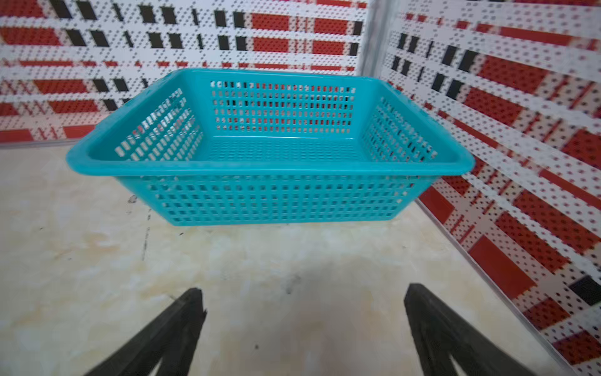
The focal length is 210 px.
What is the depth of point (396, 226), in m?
0.28
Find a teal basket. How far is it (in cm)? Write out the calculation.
Location: (260, 169)
Edges: (70, 150), (455, 140)
Apparent size = sqrt((455 - 70)^2 + (150 - 140)^2) = 385 px
Actual size ≈ 35.3 cm
Depth = focal length * actual size / apparent size = 210 * 35.3 / 385 = 19.3 cm
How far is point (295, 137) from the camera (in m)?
0.43
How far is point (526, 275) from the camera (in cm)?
23.7
